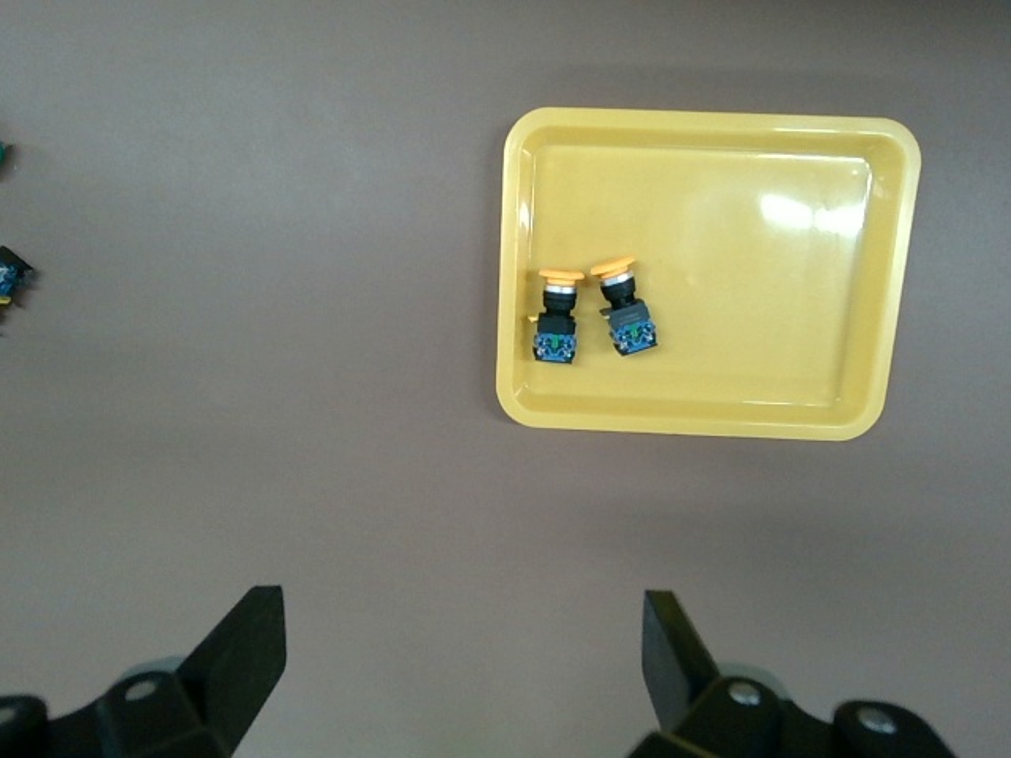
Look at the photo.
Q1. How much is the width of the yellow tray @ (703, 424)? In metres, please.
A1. My estimate is 0.337 m.

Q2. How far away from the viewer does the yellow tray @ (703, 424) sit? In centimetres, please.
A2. The yellow tray @ (703, 424) sits about 53.8 cm away.

